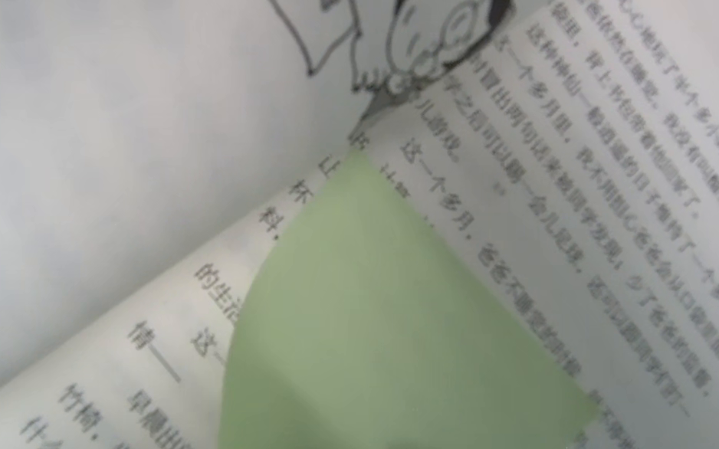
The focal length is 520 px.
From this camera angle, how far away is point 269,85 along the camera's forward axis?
68 millimetres

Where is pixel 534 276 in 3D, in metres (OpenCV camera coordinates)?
(0.037, 0.010, 0.117)

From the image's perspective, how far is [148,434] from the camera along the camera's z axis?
0.091m

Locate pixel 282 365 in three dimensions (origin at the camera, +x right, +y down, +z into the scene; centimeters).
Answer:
(-1.4, 2.3, 9.3)

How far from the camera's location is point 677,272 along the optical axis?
128mm

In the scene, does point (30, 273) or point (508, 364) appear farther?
point (508, 364)

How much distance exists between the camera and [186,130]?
0.066 meters

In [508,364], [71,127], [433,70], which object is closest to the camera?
[71,127]

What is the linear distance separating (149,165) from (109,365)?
4.3 centimetres

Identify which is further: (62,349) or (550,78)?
(550,78)

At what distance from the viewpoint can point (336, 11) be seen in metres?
0.068

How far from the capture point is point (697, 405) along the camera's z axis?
13.0 centimetres

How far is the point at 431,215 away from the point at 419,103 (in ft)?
0.072

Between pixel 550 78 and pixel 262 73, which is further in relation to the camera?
pixel 550 78

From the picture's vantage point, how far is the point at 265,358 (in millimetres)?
92

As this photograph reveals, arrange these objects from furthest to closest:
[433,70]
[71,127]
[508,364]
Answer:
[508,364] → [433,70] → [71,127]

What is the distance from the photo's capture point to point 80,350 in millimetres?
88

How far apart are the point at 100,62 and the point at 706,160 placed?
13.5 cm

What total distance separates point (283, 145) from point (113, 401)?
5.4 cm

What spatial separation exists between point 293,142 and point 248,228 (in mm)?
27

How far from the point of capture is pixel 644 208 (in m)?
0.126

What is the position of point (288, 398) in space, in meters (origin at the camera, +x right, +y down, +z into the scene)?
(-0.013, 0.029, 0.092)
